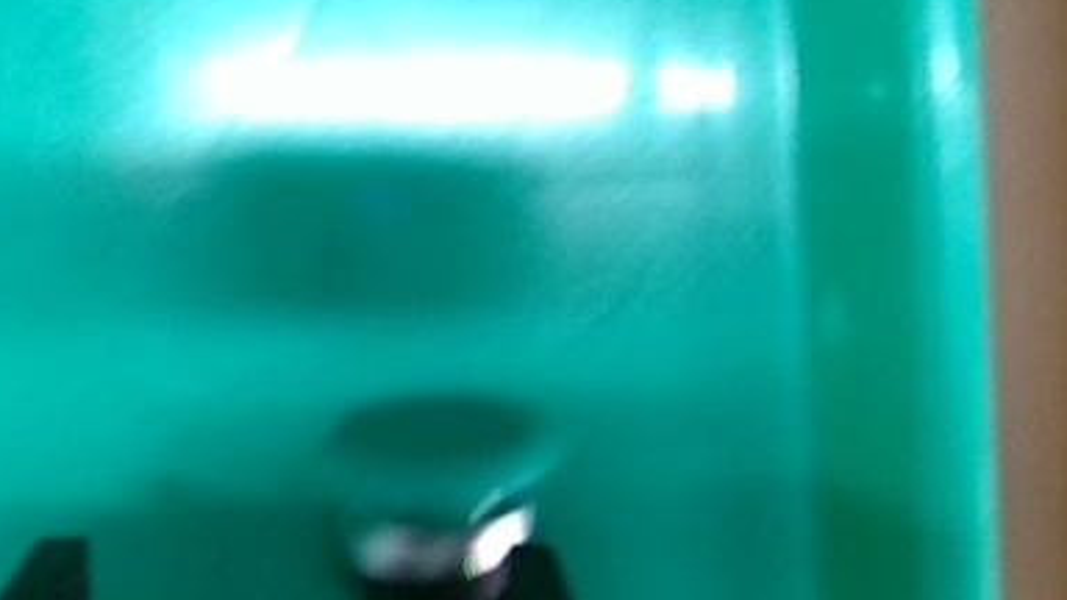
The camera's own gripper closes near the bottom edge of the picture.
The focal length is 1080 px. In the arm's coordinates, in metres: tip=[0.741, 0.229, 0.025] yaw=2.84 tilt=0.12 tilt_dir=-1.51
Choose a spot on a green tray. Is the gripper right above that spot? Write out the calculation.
Green tray: pixel (109, 9)
Where the gripper would land: (319, 538)
Error right in the image ~ -0.036 m
Error up in the image ~ 0.095 m
Image right, in the arm's axes = (cos(yaw), sin(yaw)) = (cos(2.84), sin(2.84)) = (-0.955, 0.297)
Image up, in the arm's axes = (-sin(yaw), cos(yaw)) = (-0.297, -0.955)
Move = error right * image right + error up * image up = -0.036 * (-0.955, 0.297) + 0.095 * (-0.297, -0.955) = (0.006, -0.101) m
New position = tip + move = (0.741, 0.229) + (0.006, -0.101) = (0.747, 0.128) m
Distance to move = sqrt(0.006**2 + (-0.101)**2) = 0.101 m
Lined up (within 0.02 m)? 0.101 >= 0.02, so no
